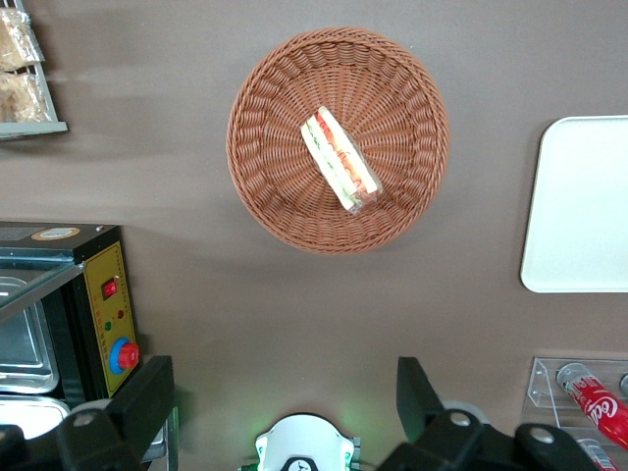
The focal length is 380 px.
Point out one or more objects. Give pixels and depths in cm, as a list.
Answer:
- tray (578,207): 56.1 cm
- basket (261,185): 55.6 cm
- sandwich (339,163): 47.1 cm

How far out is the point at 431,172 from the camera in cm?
51.2

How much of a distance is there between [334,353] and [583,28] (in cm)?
59.6

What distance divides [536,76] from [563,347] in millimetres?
441

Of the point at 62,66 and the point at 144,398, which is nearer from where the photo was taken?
the point at 144,398

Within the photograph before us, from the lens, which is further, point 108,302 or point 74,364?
point 108,302

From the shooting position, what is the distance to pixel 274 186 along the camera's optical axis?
0.570 meters

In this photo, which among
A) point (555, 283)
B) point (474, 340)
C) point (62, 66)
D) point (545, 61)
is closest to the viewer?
point (545, 61)

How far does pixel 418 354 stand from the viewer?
66.2 cm

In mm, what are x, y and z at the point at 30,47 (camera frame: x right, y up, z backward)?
(-386, 261, -513)

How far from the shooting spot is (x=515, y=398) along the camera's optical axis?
67.9 centimetres

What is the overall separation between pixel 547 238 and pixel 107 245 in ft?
2.217

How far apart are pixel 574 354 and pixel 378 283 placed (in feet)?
1.182

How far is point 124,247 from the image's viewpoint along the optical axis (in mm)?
633

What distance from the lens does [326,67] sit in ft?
1.689

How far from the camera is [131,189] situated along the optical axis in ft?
1.965

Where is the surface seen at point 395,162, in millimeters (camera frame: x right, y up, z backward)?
(114, 113, -547)

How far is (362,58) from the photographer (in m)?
0.492
